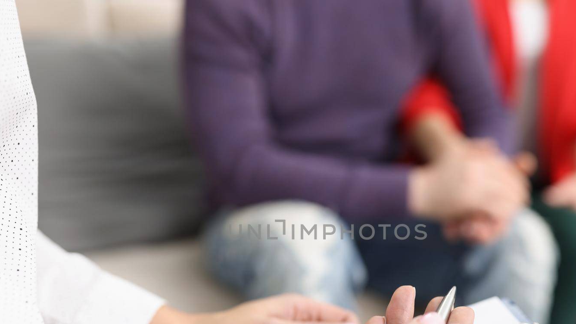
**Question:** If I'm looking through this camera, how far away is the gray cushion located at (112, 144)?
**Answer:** The depth is 1.154 m.

